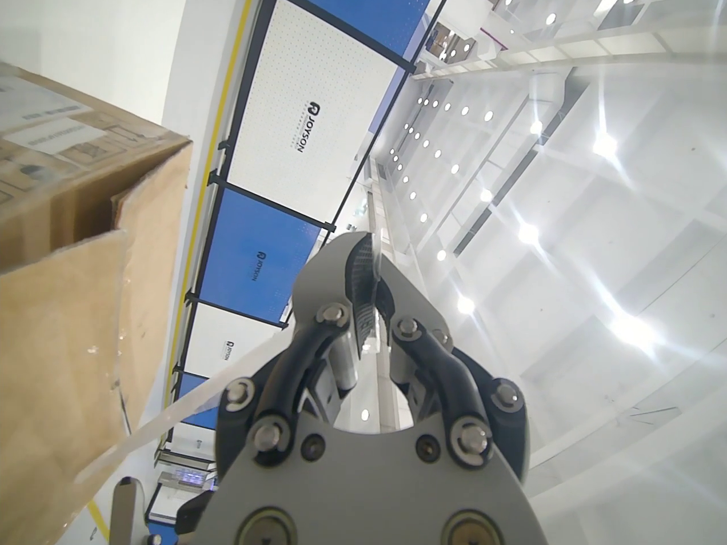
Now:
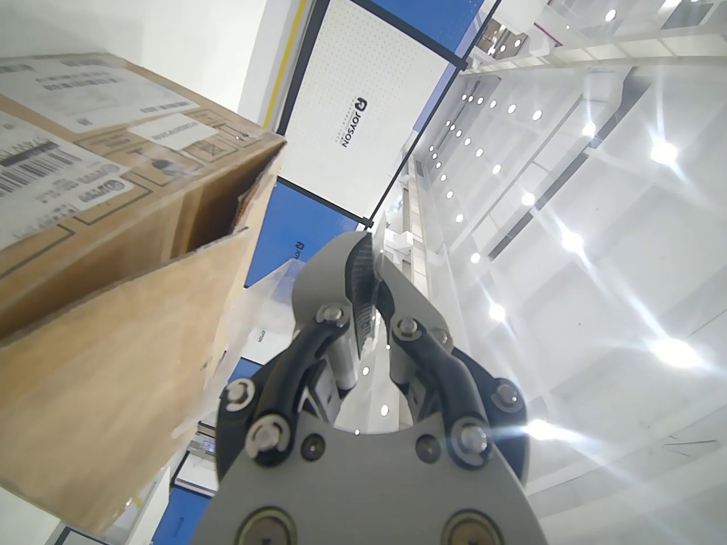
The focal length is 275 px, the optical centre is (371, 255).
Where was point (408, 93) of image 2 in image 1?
[360, 97]
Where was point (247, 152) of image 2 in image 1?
[136, 152]
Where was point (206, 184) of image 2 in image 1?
[80, 186]
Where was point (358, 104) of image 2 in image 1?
[311, 109]
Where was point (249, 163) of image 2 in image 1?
[139, 164]
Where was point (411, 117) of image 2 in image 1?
[366, 120]
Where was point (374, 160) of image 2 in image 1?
[332, 164]
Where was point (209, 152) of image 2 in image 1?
[89, 154]
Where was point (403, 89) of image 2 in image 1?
[355, 93]
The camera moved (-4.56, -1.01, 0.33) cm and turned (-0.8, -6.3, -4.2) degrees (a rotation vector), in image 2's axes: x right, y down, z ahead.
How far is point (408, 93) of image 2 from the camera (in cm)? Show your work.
Match in image 1: (360, 97)
Lens distortion: small
Corrected for the turn = (360, 97) rotated by (0.8, 6.3, 4.2) degrees = (402, 92)
Parallax in x = 402 - 408 = -6 px, too small to triangulate
Depth ~ 204.3 cm
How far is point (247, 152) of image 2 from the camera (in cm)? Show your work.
Match in image 1: (136, 152)
Lens distortion: too large to triangulate
Depth ~ 18.9 cm
